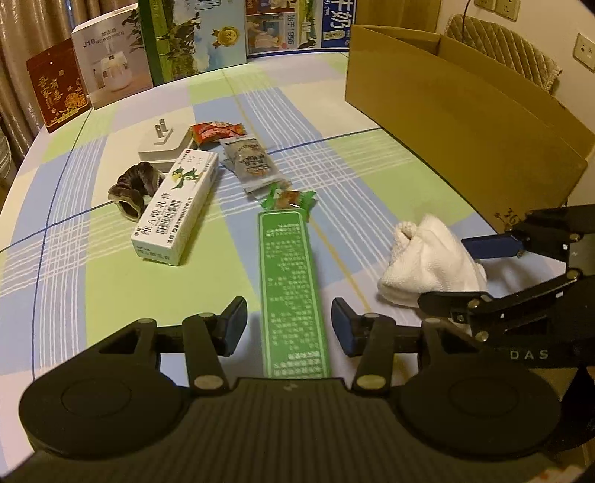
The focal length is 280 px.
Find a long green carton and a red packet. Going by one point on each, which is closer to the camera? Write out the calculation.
Long green carton: pixel (293, 289), depth ≈ 13.7 cm
Red packet: pixel (217, 131), depth ≈ 30.2 cm
Comparison: 13.7 < 30.2
Answer: long green carton
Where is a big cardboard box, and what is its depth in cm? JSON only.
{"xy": [465, 122], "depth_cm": 22.3}
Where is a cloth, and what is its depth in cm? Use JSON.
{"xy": [427, 263], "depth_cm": 16.4}
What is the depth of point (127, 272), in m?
0.210
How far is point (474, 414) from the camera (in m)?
0.041
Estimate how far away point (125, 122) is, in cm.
37.0
